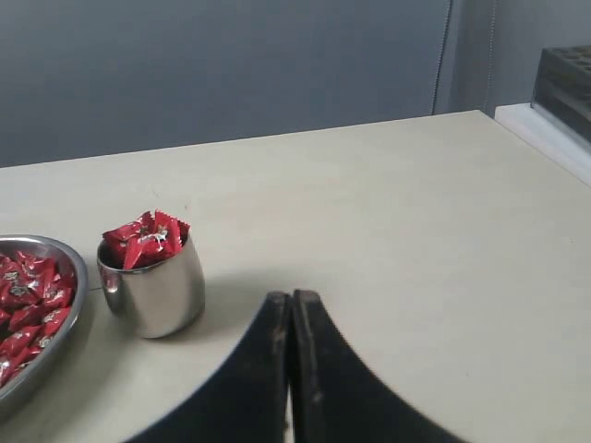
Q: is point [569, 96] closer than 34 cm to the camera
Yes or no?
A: no
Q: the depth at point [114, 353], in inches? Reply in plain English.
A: From where the picture was taken, point [114, 353] is about 13.9 in away.
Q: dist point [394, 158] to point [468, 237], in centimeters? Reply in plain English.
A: The direct distance between point [394, 158] and point [468, 237] works out to 17.7 cm.
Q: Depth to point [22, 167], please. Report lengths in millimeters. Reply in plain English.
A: In camera coordinates, point [22, 167] has a depth of 649 mm.
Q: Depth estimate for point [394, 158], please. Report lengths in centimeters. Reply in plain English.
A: In this image, the depth of point [394, 158] is roughly 58.5 cm.
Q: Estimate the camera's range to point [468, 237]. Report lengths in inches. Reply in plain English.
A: Along the camera's viewing axis, point [468, 237] is 17.2 in out.
